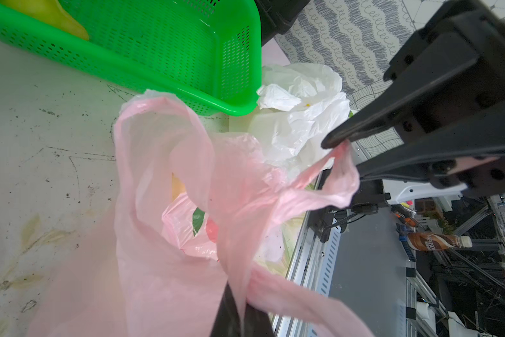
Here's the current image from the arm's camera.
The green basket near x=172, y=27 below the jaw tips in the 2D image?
No.
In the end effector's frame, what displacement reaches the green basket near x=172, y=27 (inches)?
Go 5.0 inches to the left, 4.3 inches up and 15.7 inches forward.
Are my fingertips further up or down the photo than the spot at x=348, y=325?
The fingertips are further up in the photo.
